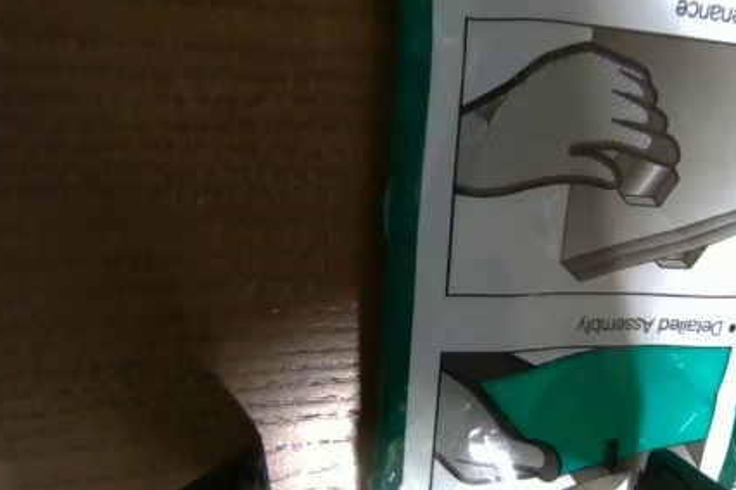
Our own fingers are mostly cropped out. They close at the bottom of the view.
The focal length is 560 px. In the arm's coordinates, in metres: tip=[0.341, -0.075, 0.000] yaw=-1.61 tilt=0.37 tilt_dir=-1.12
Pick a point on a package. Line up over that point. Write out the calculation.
Package: at (659, 116)
Where the gripper would land: (443, 476)
Error right in the picture ~ 0.032 m
Error up in the picture ~ 0.059 m
Picture right, in the arm's axes = (cos(yaw), sin(yaw)) = (cos(-1.61), sin(-1.61)) = (-0.039, -0.999)
Picture up, in the arm's axes = (-sin(yaw), cos(yaw)) = (0.999, -0.039)
Move = error right * picture right + error up * picture up = 0.032 * (-0.039, -0.999) + 0.059 * (0.999, -0.039) = (0.058, -0.034) m
Goal = tip + move = (0.341, -0.075) + (0.058, -0.034) = (0.399, -0.109) m
Distance to move = sqrt(0.058**2 + (-0.034)**2) = 0.067 m
Lined up before moving (within 0.02 m)? 0.067 >= 0.02, so no
